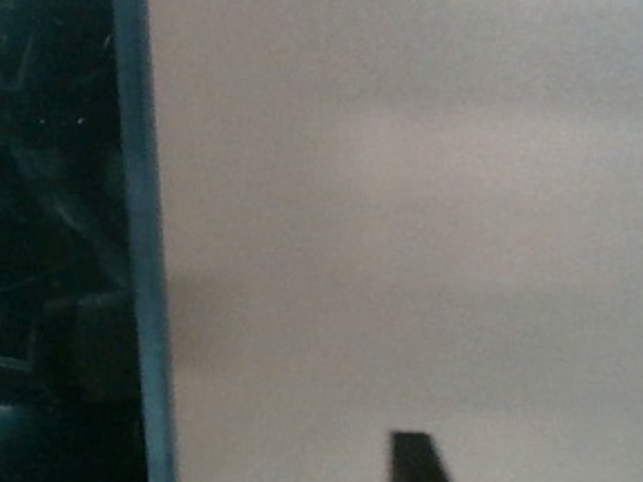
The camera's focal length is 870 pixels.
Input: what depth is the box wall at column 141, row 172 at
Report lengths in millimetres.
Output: It's roughly 114 millimetres from the lens.
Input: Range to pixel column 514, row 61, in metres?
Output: Approximately 0.216 metres.
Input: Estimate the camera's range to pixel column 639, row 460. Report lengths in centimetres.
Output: 26.8 centimetres.
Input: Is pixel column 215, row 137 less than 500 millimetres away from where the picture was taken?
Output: Yes
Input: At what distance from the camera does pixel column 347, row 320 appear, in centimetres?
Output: Looks like 24.0 centimetres.
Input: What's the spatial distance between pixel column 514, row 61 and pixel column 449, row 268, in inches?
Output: About 2.3 inches apart.
